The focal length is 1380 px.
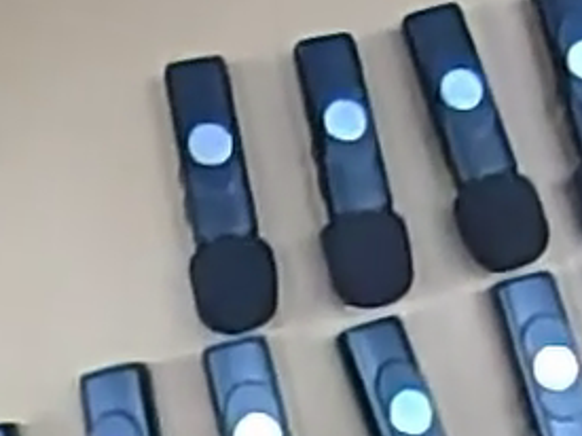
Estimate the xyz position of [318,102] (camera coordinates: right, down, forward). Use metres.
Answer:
(0.007, -0.027, 0.328)

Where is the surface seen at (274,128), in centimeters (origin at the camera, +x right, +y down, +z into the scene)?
(-0.4, -2.2, 33.8)

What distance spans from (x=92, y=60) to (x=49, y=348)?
0.230 ft

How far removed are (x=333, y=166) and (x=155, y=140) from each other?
4.5 centimetres

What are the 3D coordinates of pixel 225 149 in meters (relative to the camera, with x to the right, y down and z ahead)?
(-0.015, -0.016, 0.324)

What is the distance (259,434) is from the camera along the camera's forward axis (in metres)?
0.310

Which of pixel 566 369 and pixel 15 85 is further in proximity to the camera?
pixel 15 85

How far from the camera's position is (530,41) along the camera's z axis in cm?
34.0

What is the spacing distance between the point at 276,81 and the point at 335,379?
0.241 ft

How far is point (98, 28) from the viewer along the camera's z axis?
0.342 meters

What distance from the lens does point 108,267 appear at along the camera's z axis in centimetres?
33.4

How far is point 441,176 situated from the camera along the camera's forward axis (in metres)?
0.333

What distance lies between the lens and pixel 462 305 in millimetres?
332

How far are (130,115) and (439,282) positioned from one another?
0.085 meters

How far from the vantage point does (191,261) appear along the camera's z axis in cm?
32.6

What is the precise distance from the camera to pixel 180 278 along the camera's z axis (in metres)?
0.330

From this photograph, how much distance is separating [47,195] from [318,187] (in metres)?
0.065

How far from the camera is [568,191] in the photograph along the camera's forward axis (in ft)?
1.085

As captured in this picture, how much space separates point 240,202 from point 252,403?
1.82 inches

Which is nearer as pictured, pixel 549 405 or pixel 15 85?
pixel 549 405
